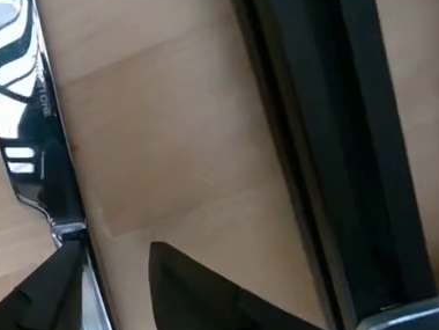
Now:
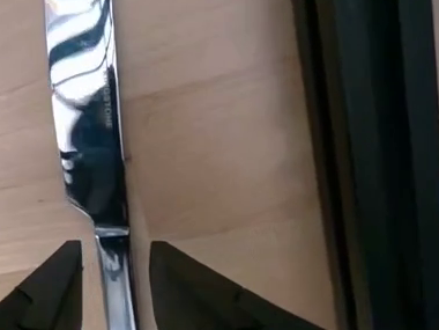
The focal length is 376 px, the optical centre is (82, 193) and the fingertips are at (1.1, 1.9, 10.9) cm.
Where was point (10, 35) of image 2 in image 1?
out of view
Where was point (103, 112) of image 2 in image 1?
[39, 101]
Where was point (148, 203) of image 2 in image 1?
[101, 192]
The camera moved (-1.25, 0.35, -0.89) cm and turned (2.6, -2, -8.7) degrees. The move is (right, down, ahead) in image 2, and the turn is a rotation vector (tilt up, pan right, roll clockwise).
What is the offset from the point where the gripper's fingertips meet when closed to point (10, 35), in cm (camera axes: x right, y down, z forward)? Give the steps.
Same point in image 1: out of view, so can't triangulate
Estimated depth ~ 12.5 cm
Right of the camera = (x - centre x) * depth / focal length = (10 - 82) * 12.5 / 376 = -2.4 cm
Down from the camera = (y - centre y) * depth / focal length = (35 - 193) * 12.5 / 376 = -5.3 cm
From the fingertips = (right, down, depth) - fingertips = (-2.4, -5.3, 12.5) - (1.1, 1.9, 10.9) = (-3.5, -7.2, 1.6) cm
Between the fingers? no
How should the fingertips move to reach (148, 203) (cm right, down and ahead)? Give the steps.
Same point in image 1: (101, 192)
Lens distortion: small
With the camera's turn undone = (101, 192) rotated by (-2.6, 2, 8.7) degrees = (113, 213)
Disparity in x = 113 - 148 = -35 px
Pixels from centre = 113 - 82 = 31 px
Depth = (focal length * move right - pixels from centre * move ahead) / disparity = (376 * (-1.25) - 31 * (-0.89)) / (-35) = (-470 - (-27.59)) / (-35) = -442.41 / (-35) = 12.6 cm
Right of the camera = (x - centre x) * depth / focal length = (148 - 82) * 12.6 / 376 = 2.2 cm
Down from the camera = (y - centre y) * depth / focal length = (203 - 193) * 12.6 / 376 = 0.3 cm
From the fingertips = (right, down, depth) - fingertips = (2.2, 0.3, 12.6) - (1.1, 1.9, 10.9) = (1.1, -1.6, 1.7) cm
Between the fingers? no
